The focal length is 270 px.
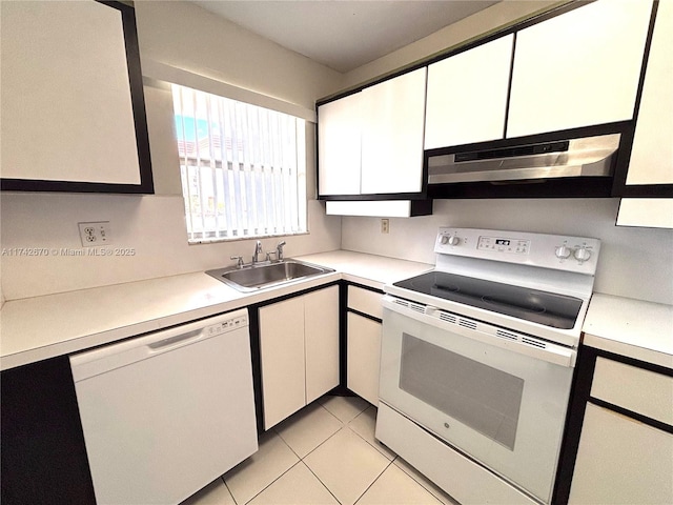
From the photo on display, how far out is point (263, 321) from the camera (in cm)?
137

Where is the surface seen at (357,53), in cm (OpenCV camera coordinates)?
(15, -149, 201)

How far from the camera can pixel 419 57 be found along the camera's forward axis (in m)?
1.85

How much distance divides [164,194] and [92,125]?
1.59 ft

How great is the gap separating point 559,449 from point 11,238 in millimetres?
2358

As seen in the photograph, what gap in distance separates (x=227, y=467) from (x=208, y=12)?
8.13 feet

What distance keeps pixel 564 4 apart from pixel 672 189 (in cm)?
79

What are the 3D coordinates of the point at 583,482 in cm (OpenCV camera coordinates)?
(88, 82, 96)

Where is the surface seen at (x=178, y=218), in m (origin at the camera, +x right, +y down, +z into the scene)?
(-0.94, -0.20, 1.59)

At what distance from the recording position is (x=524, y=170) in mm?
1194

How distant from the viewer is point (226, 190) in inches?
70.3

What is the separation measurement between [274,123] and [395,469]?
7.55 ft

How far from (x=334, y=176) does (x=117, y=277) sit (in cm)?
149

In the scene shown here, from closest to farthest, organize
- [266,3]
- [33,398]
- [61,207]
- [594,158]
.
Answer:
[33,398] → [594,158] → [61,207] → [266,3]

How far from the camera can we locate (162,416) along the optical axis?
1.07 meters

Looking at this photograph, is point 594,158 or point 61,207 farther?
point 61,207

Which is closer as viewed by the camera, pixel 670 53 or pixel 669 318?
pixel 670 53

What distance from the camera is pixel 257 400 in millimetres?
1436

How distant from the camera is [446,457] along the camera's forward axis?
1.25 meters

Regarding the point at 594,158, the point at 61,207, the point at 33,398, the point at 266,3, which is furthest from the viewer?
the point at 266,3

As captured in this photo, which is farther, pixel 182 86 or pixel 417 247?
pixel 417 247

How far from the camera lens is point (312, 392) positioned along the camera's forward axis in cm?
171

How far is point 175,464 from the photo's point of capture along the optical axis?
1.14m
